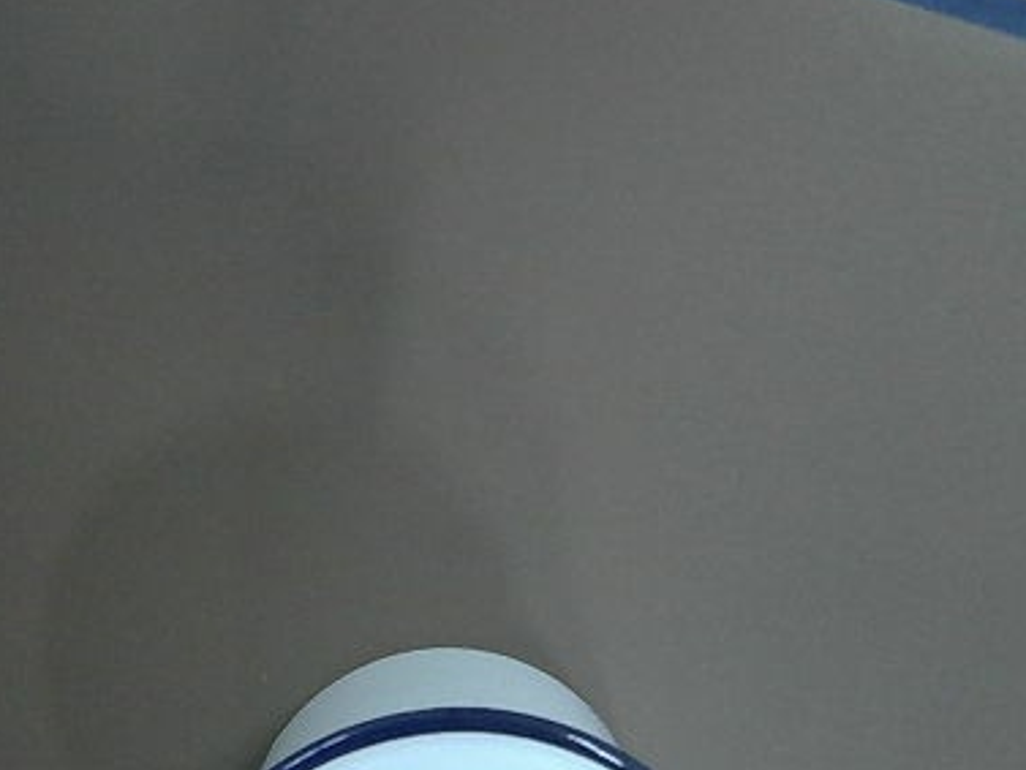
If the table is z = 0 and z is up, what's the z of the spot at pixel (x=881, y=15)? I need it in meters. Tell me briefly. Its height is 0.000 m.
